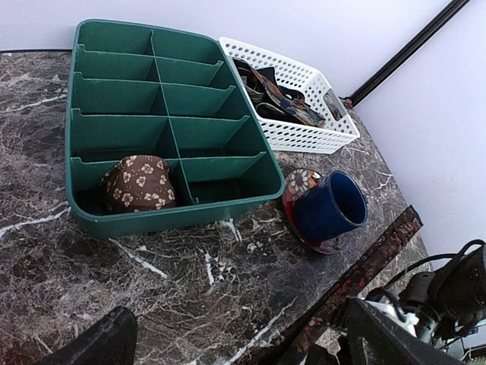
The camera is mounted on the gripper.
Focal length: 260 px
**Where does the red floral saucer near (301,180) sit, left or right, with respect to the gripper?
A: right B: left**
A: right

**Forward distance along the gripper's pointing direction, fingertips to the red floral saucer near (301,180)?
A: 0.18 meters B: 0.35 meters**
B: 0.35 meters

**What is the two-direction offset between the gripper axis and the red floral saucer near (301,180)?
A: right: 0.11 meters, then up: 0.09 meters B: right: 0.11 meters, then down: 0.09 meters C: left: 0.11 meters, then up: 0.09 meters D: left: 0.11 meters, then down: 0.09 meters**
B: right: 0.11 meters, then down: 0.09 meters

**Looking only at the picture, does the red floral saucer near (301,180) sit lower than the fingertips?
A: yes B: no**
B: no

